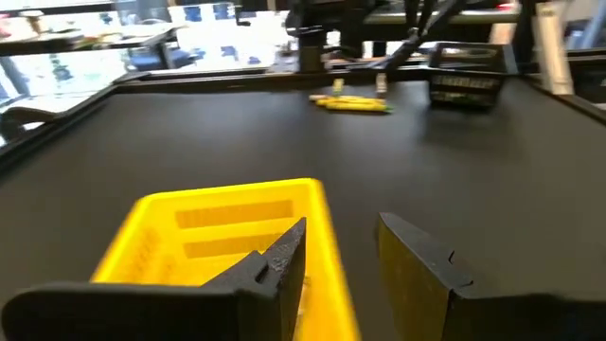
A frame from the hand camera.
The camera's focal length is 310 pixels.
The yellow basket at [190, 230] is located 13.1 centimetres from the end effector's fingertips.
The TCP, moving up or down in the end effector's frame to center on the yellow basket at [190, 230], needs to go 5.1 centimetres down.
